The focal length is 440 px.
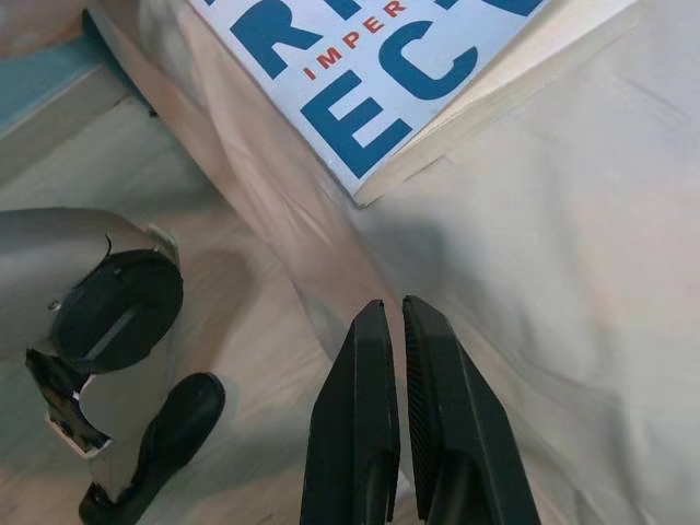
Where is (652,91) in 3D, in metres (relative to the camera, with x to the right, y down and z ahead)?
(0.099, -0.053, 0.144)

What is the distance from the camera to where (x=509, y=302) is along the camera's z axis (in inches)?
5.37

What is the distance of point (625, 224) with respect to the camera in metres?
0.130

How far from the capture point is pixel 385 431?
0.068 m

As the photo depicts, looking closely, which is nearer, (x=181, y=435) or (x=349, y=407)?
(x=349, y=407)

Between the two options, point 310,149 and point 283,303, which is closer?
point 310,149

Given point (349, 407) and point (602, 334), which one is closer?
point (349, 407)

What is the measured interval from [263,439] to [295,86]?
0.492m

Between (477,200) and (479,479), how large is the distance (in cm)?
9.7

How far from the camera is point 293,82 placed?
0.169m

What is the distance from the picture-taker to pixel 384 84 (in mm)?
155

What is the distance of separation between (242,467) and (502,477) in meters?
0.560

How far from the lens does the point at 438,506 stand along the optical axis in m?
0.069

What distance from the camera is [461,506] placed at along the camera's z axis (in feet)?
0.218

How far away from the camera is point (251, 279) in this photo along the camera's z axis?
2.030 ft

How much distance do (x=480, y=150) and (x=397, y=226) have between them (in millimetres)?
38

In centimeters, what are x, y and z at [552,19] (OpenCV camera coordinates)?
(6.8, -7.9, 14.9)

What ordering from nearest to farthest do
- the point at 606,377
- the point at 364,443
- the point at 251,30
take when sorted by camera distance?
the point at 364,443, the point at 606,377, the point at 251,30

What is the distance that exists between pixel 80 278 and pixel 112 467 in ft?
0.805

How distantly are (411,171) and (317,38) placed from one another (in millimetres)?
68

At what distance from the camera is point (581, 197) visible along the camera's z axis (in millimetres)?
136

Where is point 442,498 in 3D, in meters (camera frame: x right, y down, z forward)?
(0.014, 0.037, 0.068)

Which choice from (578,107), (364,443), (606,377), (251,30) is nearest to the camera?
(364,443)
